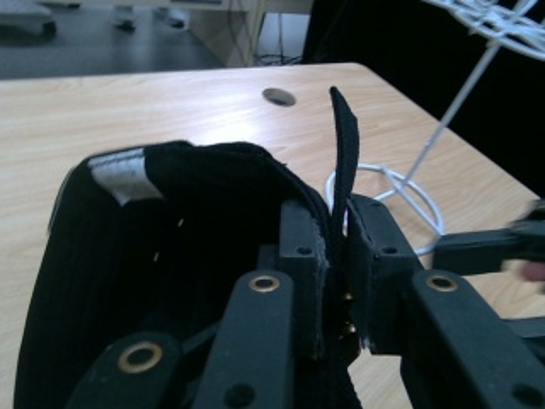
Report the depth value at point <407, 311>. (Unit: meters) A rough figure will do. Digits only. 0.07
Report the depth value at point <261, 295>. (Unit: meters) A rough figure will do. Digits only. 0.07
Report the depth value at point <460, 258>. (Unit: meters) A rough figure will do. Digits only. 0.18
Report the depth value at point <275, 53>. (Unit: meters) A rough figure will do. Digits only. 1.82
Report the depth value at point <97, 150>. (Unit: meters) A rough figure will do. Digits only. 0.36
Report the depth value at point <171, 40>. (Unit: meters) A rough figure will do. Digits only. 1.87
